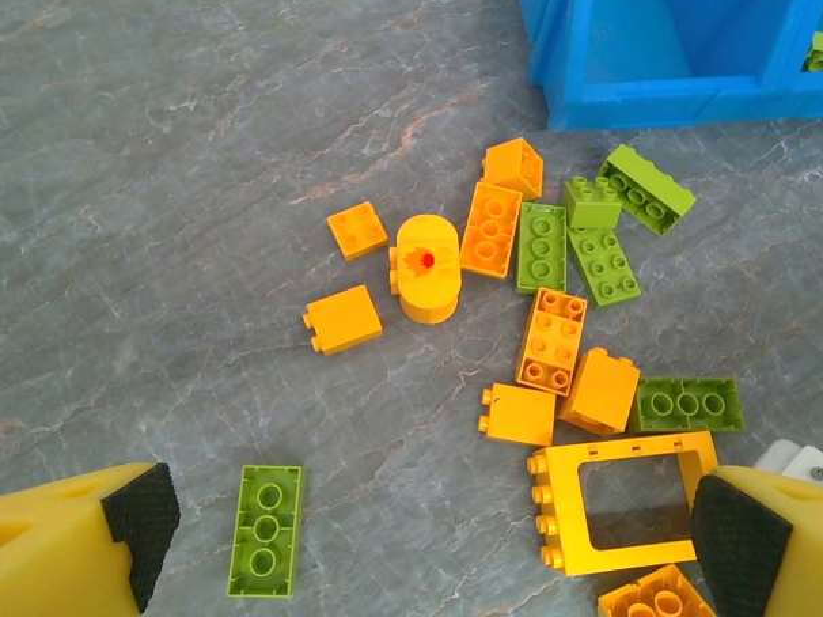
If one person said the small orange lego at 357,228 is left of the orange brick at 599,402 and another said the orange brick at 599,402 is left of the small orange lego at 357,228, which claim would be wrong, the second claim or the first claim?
The second claim.
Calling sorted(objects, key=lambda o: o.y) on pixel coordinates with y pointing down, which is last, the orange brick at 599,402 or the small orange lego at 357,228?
The orange brick.
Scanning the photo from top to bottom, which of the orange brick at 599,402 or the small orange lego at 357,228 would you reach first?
The small orange lego.
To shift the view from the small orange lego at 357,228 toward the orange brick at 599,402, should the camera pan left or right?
Right.
